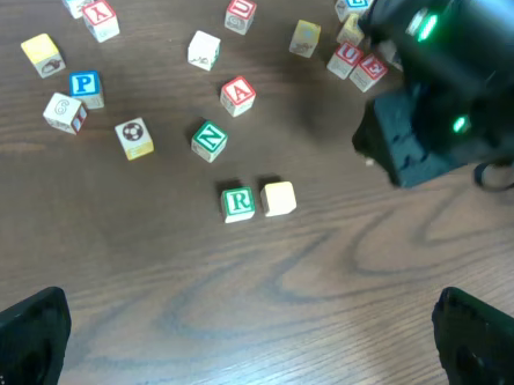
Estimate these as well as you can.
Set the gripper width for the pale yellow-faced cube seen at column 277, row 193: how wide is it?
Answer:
About 4 centimetres
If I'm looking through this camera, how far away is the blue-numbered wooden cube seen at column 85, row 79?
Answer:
About 40 centimetres
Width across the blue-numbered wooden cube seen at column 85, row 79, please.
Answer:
About 3 centimetres
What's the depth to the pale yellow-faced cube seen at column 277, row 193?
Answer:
About 41 centimetres
